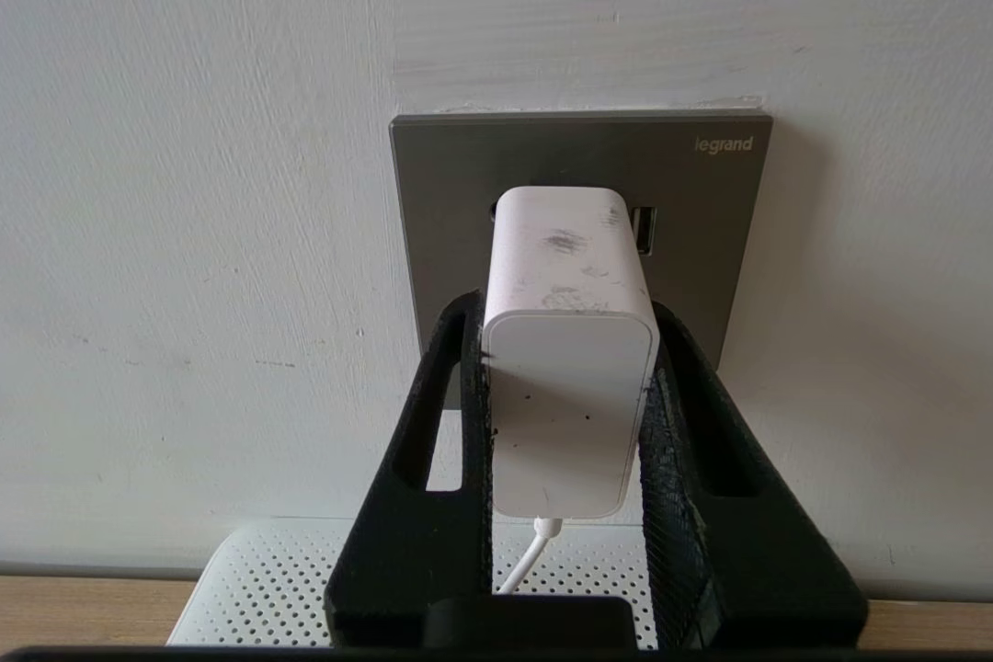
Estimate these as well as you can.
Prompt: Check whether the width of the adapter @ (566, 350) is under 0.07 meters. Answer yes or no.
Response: yes

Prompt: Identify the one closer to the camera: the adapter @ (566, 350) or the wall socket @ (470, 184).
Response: the adapter

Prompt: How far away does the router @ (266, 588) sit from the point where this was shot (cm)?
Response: 20.4 centimeters

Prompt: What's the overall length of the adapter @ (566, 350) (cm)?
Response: 7.2 centimeters

